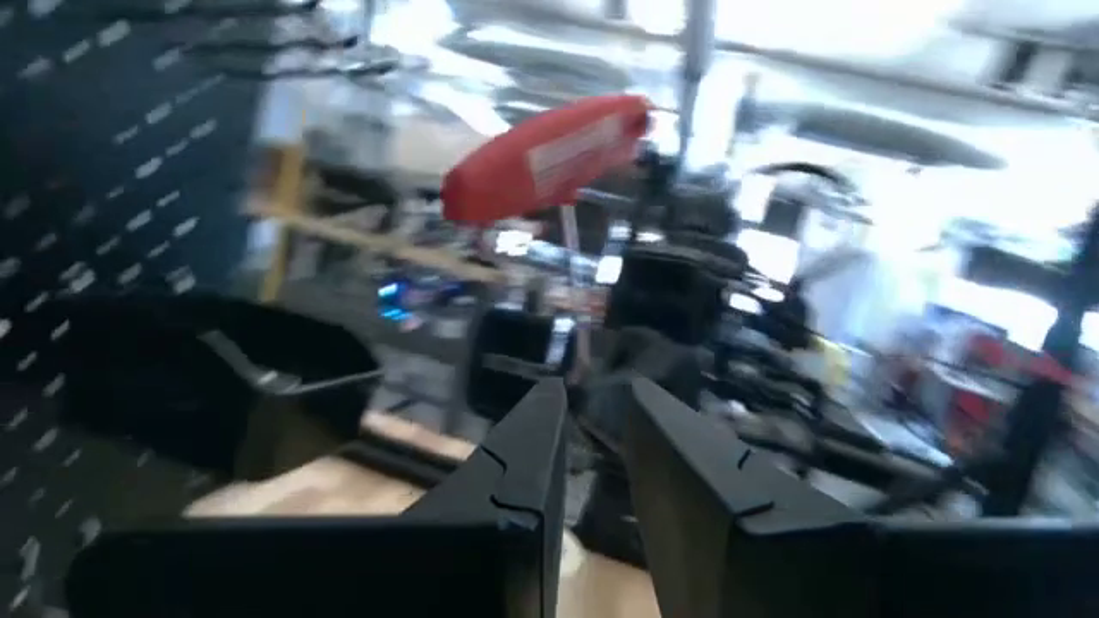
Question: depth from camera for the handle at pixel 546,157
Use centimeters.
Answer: The depth is 15.9 cm.

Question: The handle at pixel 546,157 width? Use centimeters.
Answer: Something like 2.6 cm.

